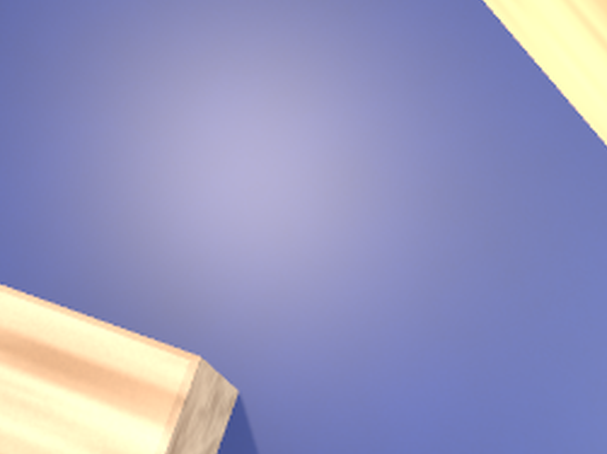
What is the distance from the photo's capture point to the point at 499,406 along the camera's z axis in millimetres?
207

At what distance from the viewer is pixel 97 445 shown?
0.164 meters

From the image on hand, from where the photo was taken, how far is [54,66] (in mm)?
236

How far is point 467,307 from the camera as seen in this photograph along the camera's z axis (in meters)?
0.212

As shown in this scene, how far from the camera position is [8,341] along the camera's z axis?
0.170 meters

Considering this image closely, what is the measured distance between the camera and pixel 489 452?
20.4 cm

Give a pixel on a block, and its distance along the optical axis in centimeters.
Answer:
(59, 452), 16.4 centimeters

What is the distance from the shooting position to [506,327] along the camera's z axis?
21.1 centimetres

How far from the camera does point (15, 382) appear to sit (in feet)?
0.550
